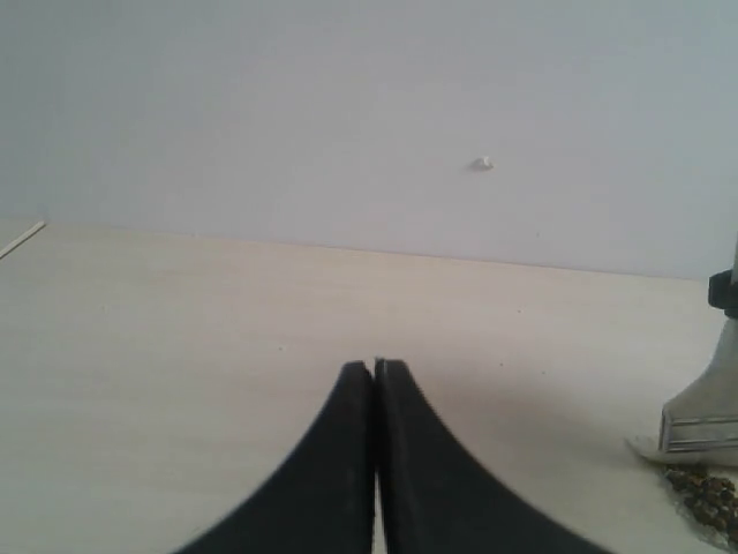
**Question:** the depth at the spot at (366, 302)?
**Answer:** Looks like 24.2 inches.

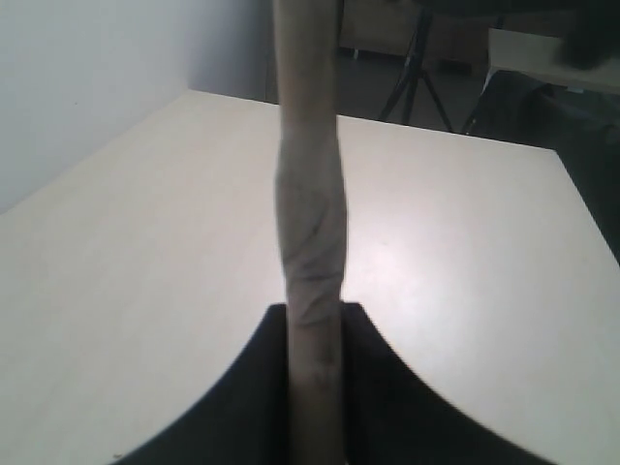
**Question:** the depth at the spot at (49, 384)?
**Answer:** Looks like 14.6 inches.

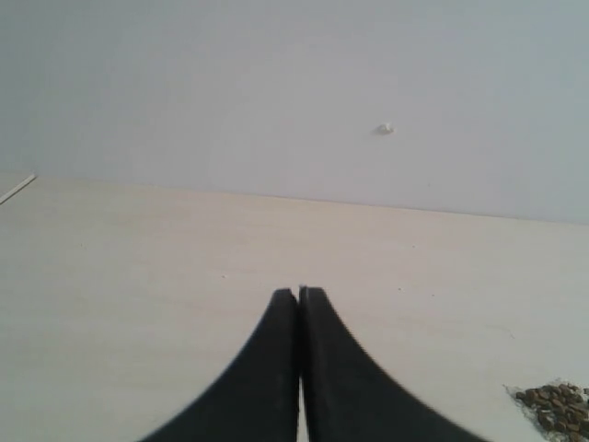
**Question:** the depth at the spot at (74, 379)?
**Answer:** Looks like 14.6 inches.

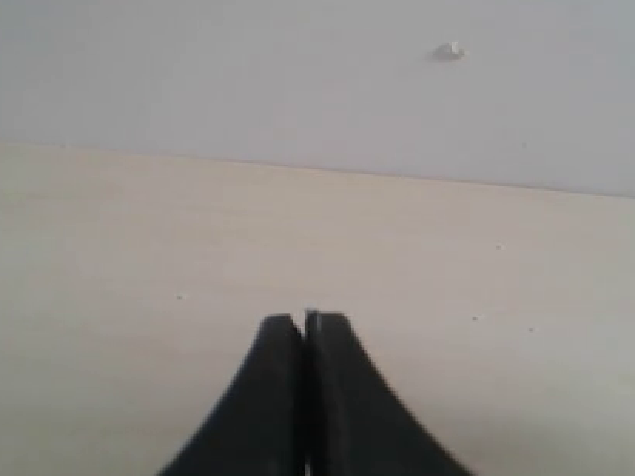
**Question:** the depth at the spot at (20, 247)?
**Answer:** Looks like 22.0 inches.

